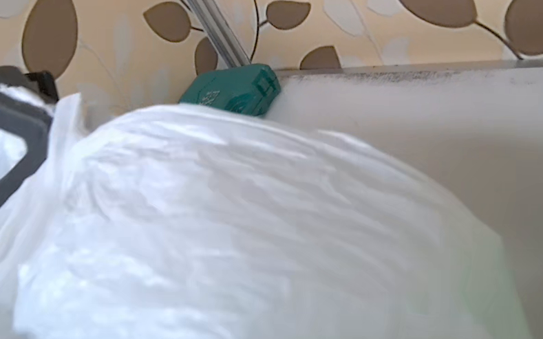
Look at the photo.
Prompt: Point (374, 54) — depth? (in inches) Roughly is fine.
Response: Roughly 27 in.

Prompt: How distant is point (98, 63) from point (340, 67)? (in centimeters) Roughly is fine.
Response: Roughly 40 cm.

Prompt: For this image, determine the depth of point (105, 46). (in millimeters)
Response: Roughly 762 mm.

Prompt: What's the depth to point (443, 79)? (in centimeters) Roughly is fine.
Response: Roughly 60 cm.

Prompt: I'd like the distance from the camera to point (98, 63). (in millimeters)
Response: Roughly 756 mm.

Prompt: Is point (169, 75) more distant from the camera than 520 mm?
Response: Yes.

